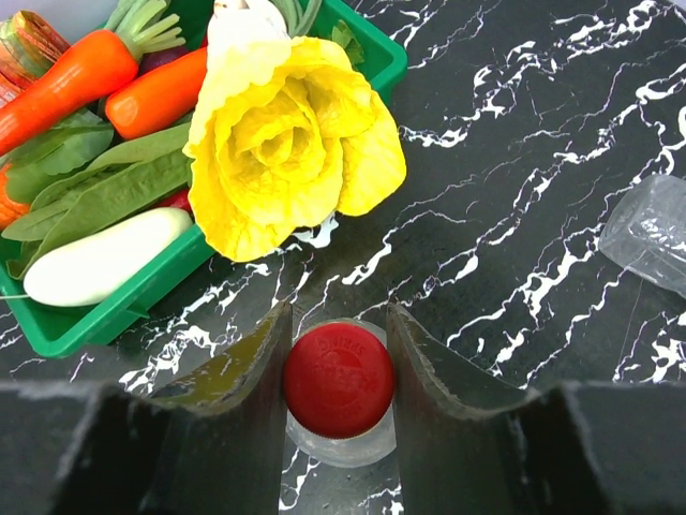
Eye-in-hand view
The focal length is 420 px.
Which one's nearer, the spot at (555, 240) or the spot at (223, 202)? The spot at (223, 202)
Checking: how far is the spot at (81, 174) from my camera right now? Around 334 mm
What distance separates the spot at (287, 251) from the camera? Around 373 mm
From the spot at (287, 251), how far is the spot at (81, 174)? Around 176 mm
